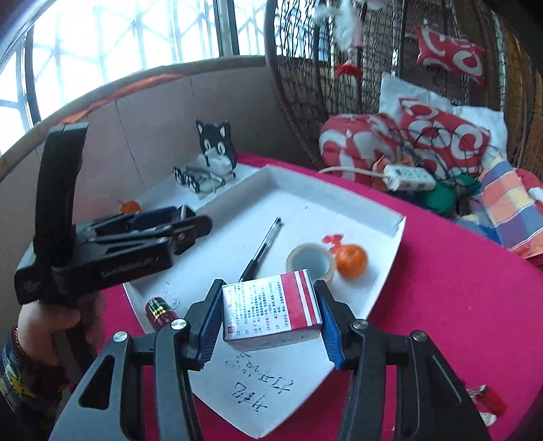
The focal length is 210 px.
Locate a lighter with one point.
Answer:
(489, 400)

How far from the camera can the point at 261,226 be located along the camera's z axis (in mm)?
311

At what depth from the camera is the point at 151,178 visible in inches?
16.86

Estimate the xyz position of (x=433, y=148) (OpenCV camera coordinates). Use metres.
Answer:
(0.541, -0.265, 0.491)

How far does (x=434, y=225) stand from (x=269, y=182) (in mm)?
311

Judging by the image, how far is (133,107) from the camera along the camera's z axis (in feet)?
1.03

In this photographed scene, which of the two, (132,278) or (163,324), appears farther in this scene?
(163,324)

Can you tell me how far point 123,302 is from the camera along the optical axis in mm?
228

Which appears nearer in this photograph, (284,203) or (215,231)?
(215,231)

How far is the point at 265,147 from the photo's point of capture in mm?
712

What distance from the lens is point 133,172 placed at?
15.07 inches

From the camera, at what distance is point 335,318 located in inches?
3.09

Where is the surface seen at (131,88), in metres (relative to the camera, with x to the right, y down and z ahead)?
(-0.296, -0.302, 0.298)

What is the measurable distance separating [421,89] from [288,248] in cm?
86.3

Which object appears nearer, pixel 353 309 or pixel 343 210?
pixel 353 309

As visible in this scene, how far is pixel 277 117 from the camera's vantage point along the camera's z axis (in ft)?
2.29

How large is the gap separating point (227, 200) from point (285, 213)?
9.6 cm

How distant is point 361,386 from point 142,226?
215 millimetres
